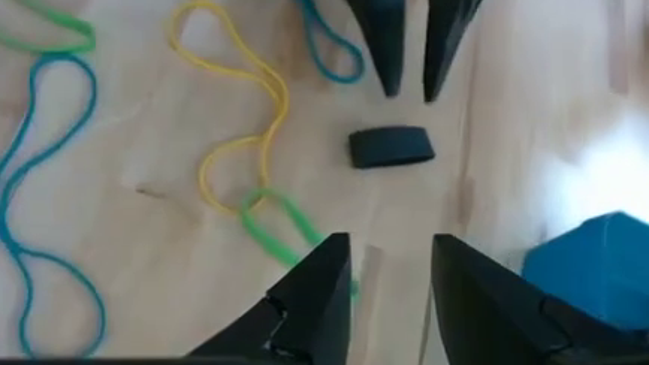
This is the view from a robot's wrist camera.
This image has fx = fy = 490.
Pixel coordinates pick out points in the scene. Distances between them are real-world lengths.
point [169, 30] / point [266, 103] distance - 2.5in
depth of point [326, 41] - 11.8in
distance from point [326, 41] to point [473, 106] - 4.4in
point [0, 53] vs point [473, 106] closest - point [0, 53]
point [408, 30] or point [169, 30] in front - point [169, 30]
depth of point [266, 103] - 10.7in
